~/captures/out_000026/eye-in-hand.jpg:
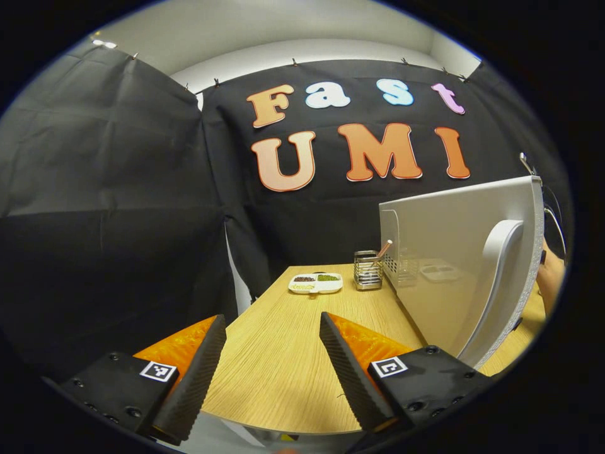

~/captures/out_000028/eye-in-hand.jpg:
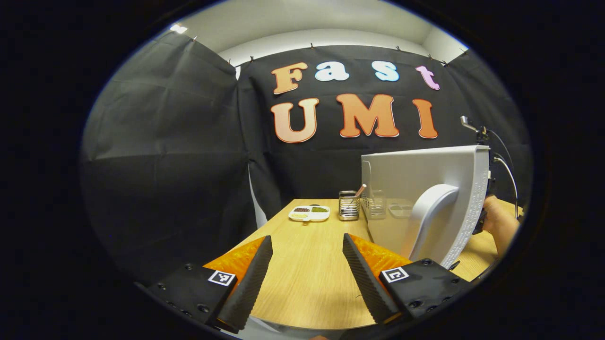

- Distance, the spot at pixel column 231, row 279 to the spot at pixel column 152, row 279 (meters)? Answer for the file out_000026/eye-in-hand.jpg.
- approx. 0.509 m
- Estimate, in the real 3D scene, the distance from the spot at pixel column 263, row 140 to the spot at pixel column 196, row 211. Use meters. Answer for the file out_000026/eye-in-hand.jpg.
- approx. 0.508 m
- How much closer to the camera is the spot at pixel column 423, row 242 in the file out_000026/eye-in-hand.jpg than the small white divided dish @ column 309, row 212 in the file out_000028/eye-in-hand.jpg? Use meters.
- 0.304 m
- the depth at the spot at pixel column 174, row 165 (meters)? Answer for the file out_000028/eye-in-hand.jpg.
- approx. 0.457 m
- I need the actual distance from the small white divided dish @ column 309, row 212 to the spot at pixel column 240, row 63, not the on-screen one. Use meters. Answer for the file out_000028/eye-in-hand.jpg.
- approx. 1.496 m
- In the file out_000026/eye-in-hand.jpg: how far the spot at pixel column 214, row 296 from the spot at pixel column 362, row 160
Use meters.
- approx. 0.978 m
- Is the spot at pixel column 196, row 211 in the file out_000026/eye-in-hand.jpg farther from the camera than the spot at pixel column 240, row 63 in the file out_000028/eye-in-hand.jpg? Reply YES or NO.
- NO
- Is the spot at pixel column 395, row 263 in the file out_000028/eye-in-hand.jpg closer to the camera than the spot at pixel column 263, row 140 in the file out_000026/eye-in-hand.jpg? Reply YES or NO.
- YES
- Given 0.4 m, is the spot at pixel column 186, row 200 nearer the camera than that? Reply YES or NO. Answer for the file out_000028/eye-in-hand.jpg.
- NO
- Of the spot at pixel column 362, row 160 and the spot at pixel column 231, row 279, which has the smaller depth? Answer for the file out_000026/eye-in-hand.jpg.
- the spot at pixel column 362, row 160
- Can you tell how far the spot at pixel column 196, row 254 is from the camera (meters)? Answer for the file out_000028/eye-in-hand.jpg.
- approx. 0.480 m
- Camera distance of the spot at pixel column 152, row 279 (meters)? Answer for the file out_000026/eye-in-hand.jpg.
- approx. 0.496 m
